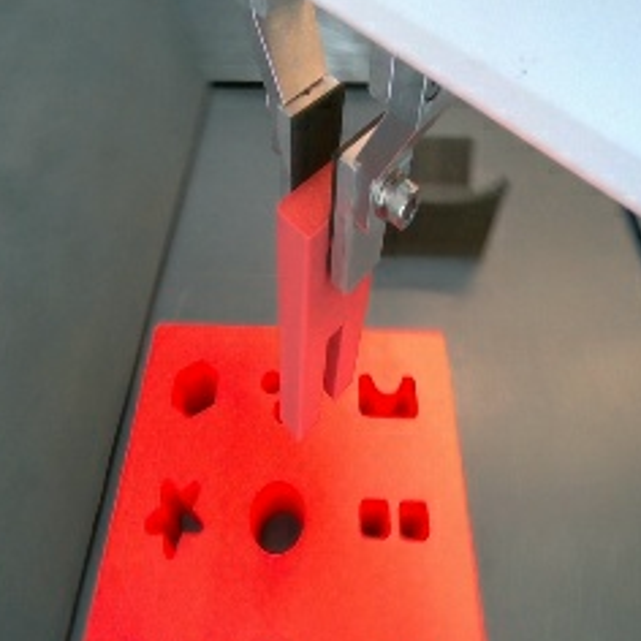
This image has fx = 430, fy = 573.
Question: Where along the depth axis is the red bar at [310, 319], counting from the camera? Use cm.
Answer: 16.0 cm

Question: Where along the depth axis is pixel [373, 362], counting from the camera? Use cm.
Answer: 32.4 cm

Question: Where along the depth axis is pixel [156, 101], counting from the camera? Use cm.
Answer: 47.8 cm

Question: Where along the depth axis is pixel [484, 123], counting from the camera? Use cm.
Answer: 54.4 cm

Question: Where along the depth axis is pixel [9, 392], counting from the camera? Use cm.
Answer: 28.6 cm

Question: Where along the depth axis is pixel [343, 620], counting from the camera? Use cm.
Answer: 24.5 cm

